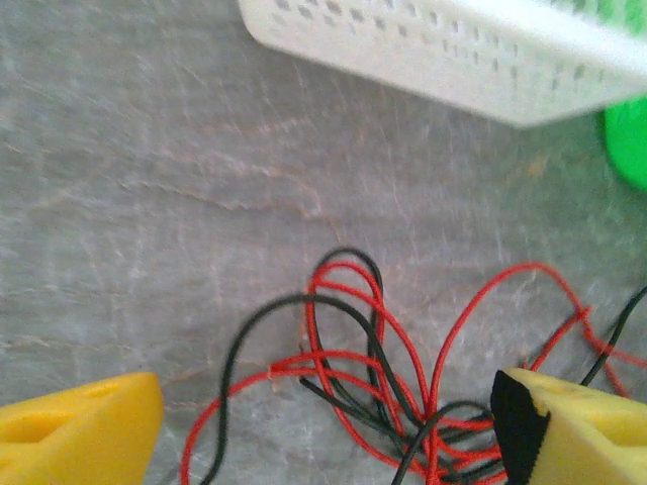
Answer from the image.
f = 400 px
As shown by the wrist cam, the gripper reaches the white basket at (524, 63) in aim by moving up.
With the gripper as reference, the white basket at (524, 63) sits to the right.
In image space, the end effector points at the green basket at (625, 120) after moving up.
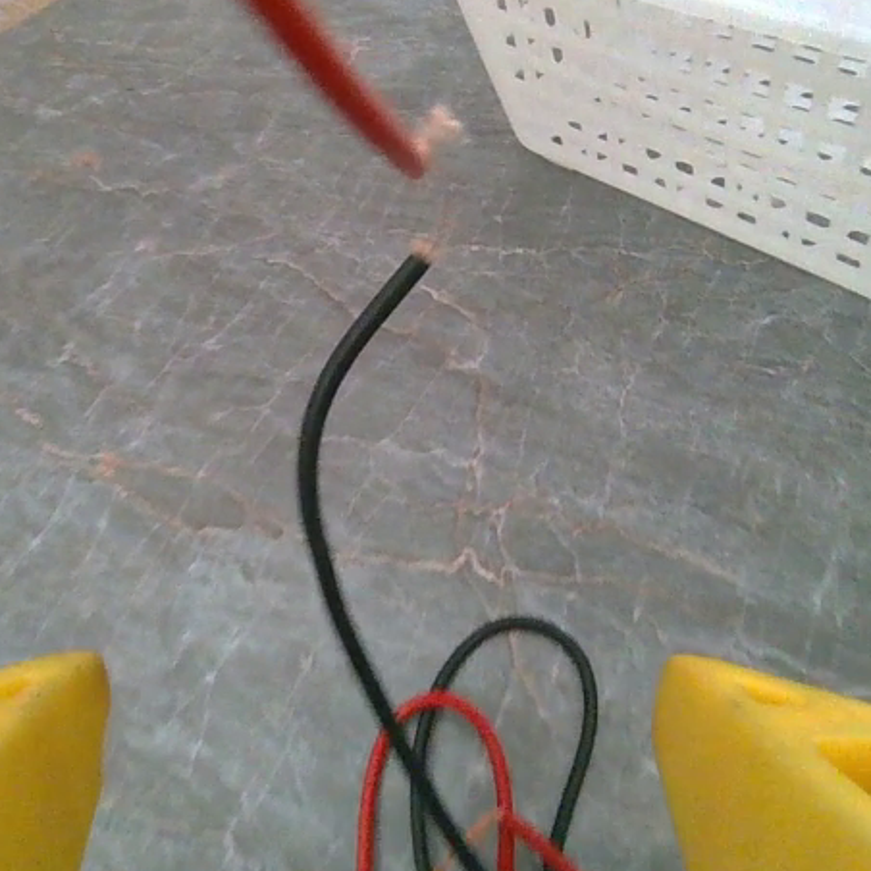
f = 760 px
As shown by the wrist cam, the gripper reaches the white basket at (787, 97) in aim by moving up.
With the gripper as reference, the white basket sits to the right.
